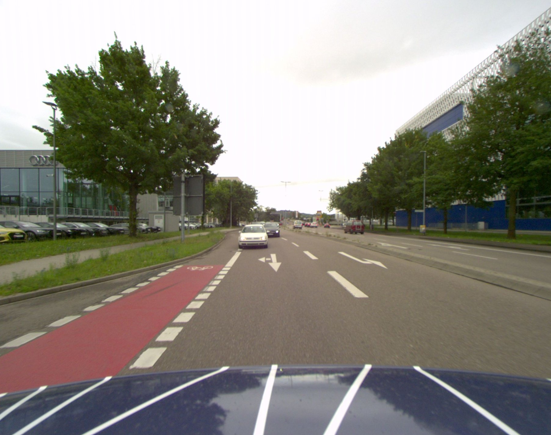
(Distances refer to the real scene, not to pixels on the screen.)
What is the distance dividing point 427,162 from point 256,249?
3427cm

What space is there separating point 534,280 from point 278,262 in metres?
8.00

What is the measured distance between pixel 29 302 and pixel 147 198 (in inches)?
2434

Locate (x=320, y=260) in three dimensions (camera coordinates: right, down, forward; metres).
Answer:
(1.90, 1.82, 11.70)

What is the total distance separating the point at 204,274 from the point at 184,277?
76cm

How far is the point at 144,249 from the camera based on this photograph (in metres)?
15.5

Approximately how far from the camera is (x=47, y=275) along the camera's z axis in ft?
26.4

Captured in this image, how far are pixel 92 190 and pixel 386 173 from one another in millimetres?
71051

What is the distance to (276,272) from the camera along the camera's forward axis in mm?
9092

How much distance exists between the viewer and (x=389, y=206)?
1913 inches

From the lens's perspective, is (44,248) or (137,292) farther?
(44,248)

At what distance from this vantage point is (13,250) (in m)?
12.8

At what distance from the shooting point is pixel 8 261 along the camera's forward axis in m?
10.3

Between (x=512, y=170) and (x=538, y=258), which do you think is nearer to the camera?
(x=538, y=258)

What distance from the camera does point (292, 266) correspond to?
10.3 metres

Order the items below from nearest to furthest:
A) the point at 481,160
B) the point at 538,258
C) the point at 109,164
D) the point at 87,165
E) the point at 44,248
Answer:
the point at 538,258
the point at 44,248
the point at 87,165
the point at 109,164
the point at 481,160

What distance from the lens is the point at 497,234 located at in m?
32.1

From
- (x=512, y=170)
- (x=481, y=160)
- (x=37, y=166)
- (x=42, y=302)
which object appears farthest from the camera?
(x=37, y=166)

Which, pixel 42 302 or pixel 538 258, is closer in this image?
pixel 42 302

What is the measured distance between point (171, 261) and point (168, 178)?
12.4 meters

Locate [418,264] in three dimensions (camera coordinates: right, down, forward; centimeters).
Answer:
(499, 167, 962)

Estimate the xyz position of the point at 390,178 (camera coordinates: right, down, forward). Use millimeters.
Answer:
(17449, -5807, 42307)

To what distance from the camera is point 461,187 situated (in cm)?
3063
